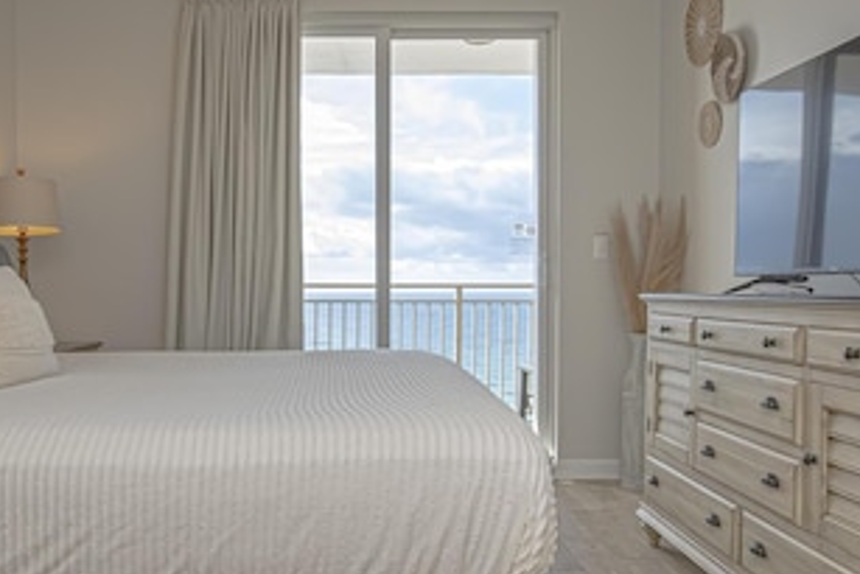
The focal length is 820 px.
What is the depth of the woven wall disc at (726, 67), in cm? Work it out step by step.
Opposite edges: (729, 31), (729, 104)
Physical size ~ 31.6 cm
Size in the image = 104 - 31 = 73 px
Depth = focal length * physical size / size in the image = 820 * 31.6 / 73 = 355.0 cm
